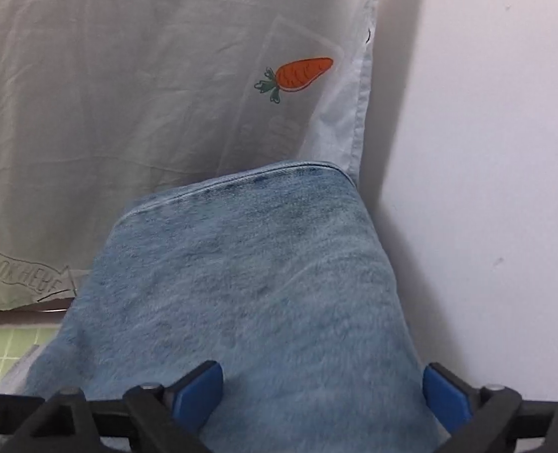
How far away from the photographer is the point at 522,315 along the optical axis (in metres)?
0.161

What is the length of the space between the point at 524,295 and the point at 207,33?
0.268m

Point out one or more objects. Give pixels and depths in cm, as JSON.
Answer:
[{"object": "orange carrot", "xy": [301, 73], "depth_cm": 28.5}, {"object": "plain white wall", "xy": [544, 179], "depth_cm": 15.2}]

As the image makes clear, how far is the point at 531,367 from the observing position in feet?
0.493

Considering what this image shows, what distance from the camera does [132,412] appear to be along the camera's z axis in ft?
0.240

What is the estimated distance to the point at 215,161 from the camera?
30.4 centimetres

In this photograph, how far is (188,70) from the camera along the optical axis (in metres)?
0.260

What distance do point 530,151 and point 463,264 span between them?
84 millimetres

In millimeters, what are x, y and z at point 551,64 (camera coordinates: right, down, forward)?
(133, -89, 141)

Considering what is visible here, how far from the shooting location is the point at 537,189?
157mm

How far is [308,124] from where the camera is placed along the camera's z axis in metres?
0.313

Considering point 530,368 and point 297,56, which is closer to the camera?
point 530,368

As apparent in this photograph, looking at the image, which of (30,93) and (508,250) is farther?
(30,93)

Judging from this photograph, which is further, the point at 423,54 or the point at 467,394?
the point at 423,54

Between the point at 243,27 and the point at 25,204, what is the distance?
22.7 centimetres

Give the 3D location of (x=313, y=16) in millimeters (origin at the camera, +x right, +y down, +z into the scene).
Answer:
(21, -165, 260)

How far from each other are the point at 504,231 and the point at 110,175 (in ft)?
0.945

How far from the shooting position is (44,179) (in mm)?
266
